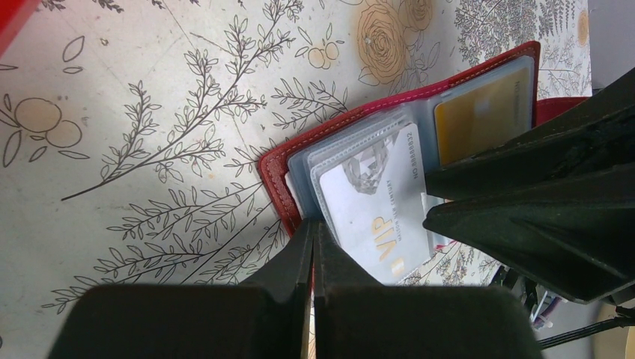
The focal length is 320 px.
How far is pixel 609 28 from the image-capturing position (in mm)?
431

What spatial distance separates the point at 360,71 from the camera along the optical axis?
0.166 metres

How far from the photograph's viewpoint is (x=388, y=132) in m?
0.143

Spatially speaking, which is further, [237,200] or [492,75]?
[492,75]

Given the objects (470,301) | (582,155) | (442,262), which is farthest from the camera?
(442,262)

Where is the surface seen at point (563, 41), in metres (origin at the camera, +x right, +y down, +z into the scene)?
(0.266, -0.154, 0.346)

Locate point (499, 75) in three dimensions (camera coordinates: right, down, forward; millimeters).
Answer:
(88, -52, 156)

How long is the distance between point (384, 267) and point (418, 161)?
56 millimetres

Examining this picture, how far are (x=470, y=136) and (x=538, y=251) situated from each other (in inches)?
2.47

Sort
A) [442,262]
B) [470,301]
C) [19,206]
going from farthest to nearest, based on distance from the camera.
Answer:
[442,262], [19,206], [470,301]

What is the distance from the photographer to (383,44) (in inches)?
6.90

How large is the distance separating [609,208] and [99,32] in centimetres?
18.2

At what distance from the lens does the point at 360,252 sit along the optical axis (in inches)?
6.00

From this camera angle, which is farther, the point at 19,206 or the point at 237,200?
the point at 237,200

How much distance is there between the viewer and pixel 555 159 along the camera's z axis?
5.78 inches

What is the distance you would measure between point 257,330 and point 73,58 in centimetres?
10.5

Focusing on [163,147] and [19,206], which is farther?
[163,147]

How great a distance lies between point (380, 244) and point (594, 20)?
1.659 feet

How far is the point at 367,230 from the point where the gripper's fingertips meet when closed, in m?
0.025

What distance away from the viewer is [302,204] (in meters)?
0.142

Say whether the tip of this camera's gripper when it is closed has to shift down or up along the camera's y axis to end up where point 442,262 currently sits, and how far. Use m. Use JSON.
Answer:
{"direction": "down", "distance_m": 0.040}

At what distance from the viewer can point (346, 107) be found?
163 mm

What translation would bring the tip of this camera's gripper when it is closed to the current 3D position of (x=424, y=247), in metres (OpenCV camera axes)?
(0.061, 0.018, 0.030)

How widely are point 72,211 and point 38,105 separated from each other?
32mm

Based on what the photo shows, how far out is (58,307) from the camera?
0.098m

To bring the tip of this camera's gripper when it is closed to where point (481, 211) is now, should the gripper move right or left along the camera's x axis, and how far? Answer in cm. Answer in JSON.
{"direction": "right", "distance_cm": 7.1}

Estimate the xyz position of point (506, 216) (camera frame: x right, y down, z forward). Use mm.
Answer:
(79, 14, 134)
